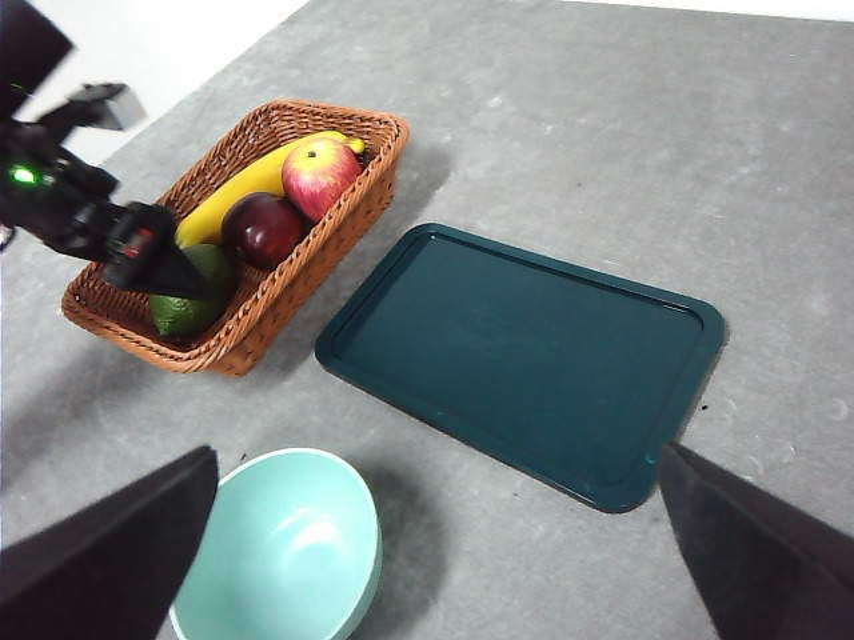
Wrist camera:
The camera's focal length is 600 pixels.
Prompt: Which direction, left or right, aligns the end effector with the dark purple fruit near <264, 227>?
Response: left

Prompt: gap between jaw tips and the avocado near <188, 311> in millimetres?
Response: roughly 403 mm

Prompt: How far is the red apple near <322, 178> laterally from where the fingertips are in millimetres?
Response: left 96 mm

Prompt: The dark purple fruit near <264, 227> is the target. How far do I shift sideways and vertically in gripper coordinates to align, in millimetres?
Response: left 141 mm, then down 36 mm

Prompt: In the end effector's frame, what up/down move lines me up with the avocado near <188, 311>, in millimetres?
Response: down 94 mm

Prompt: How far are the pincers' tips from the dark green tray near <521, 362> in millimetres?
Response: roughly 302 mm

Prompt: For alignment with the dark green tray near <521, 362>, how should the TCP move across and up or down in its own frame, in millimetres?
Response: right 58 mm, then down 109 mm

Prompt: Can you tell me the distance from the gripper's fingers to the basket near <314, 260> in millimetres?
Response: roughly 382 mm

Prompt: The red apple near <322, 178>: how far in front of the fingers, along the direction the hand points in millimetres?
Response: roughly 404 mm

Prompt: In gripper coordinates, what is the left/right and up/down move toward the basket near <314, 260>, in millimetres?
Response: left 99 mm, then down 60 mm

